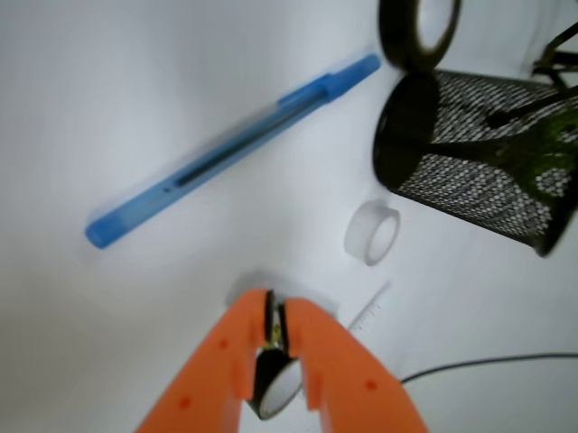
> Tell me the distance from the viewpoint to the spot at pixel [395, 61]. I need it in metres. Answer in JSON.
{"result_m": 0.170}
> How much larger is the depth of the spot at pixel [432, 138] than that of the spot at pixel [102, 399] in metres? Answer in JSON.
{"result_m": 0.072}
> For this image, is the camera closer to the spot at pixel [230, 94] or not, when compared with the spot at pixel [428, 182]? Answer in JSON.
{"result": true}
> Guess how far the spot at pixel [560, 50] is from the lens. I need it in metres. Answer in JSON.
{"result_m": 0.344}
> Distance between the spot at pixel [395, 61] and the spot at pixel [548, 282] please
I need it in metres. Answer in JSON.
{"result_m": 0.514}
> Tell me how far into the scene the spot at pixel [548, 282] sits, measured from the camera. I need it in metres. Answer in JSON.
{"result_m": 0.497}
